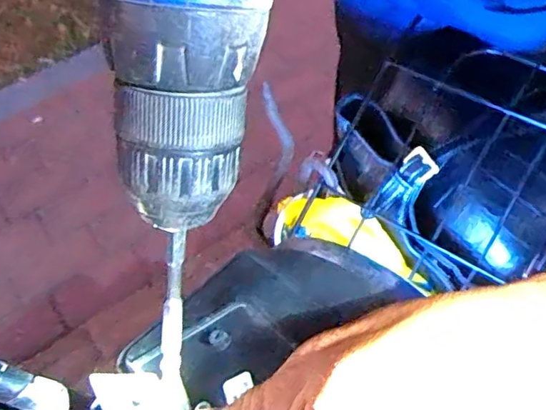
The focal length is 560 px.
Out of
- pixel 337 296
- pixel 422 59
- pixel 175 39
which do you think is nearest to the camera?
pixel 175 39

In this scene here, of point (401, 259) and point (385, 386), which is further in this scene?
point (401, 259)

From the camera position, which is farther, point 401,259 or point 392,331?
point 401,259

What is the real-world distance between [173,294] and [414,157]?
289 mm

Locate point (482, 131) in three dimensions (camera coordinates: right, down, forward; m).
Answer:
(0.164, -0.058, 0.443)

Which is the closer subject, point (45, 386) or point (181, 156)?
point (181, 156)

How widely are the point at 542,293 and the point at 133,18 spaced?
13.2 centimetres

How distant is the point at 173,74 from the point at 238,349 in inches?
5.31

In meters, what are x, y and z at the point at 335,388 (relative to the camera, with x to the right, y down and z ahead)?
(0.017, 0.050, 0.152)

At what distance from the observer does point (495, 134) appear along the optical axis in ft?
1.443

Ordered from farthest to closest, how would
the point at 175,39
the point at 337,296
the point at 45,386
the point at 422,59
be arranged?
the point at 422,59 > the point at 337,296 > the point at 45,386 > the point at 175,39

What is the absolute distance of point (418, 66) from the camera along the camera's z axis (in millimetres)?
459

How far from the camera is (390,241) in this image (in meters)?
0.472

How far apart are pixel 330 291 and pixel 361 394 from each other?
0.121m

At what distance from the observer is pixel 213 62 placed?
151mm

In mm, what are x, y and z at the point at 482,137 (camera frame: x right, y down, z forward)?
(164, -53, 443)

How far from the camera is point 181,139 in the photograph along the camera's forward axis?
0.162m

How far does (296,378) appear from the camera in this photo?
6.87 inches

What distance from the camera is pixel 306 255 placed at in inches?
11.44

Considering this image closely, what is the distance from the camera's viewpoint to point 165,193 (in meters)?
0.168

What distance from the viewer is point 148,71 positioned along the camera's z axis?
0.151 metres

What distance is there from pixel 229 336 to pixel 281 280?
0.043 meters

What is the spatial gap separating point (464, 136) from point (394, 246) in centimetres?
10.6
